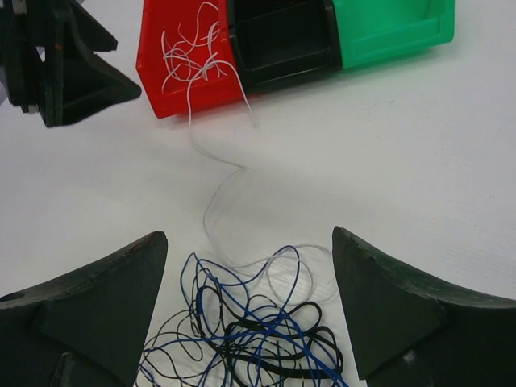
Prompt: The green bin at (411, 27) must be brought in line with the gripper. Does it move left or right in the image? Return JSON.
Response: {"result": "left"}

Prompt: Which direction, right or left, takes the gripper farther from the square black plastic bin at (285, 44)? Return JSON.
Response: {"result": "left"}

